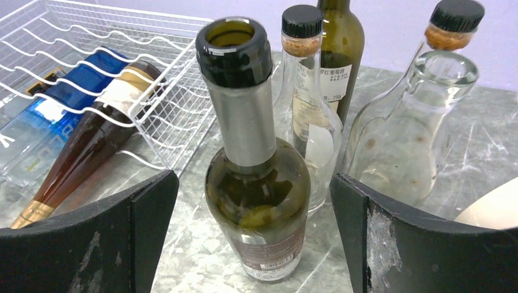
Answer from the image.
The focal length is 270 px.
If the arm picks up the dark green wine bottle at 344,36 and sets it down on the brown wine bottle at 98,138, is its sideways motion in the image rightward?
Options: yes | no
no
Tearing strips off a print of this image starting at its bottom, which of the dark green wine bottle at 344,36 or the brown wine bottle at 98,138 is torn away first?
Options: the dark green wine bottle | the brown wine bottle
the brown wine bottle
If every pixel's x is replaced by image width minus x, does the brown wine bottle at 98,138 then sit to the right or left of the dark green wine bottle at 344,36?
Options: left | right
right
